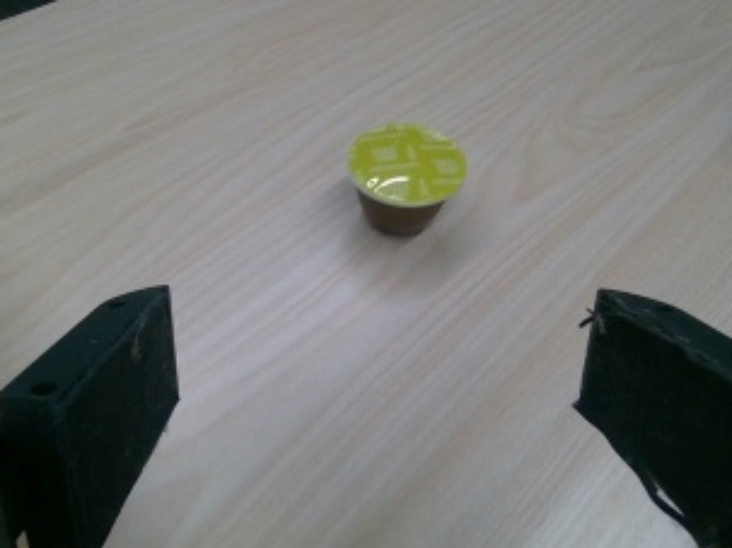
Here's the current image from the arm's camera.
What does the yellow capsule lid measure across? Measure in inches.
2.1
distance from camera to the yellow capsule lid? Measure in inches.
9.3
